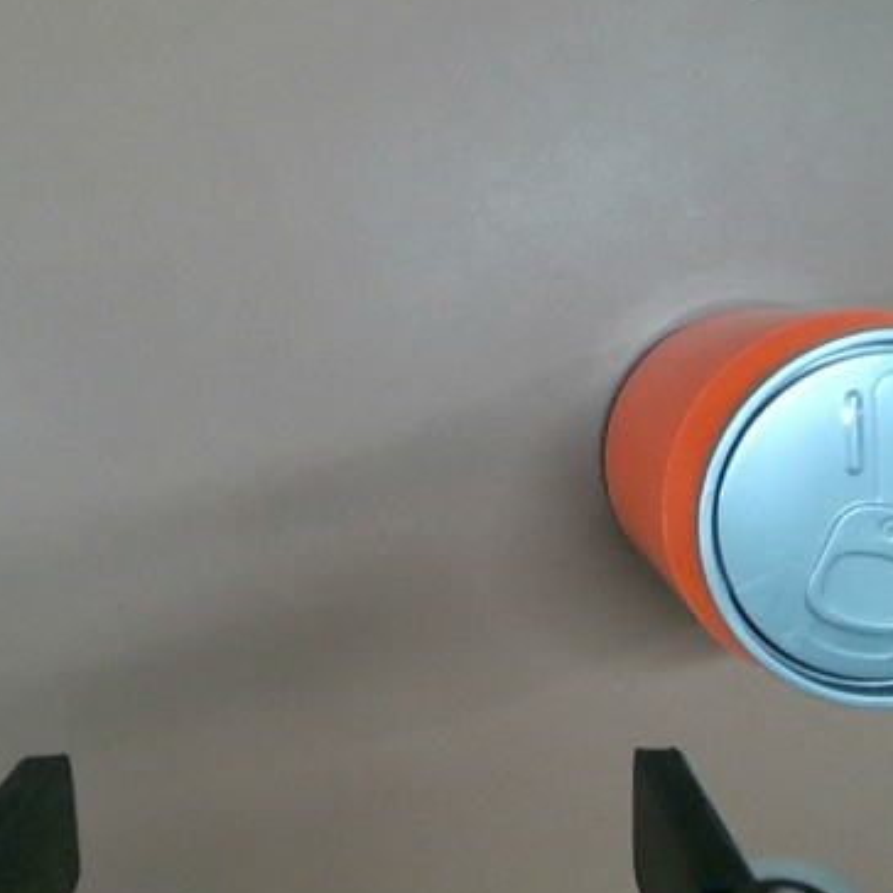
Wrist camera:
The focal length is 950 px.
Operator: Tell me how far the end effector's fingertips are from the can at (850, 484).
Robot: Around 31.0 centimetres to the can at (850, 484).
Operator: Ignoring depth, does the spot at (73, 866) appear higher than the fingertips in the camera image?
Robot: No.
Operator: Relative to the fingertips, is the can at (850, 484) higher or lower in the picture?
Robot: The can at (850, 484) is higher in the picture.
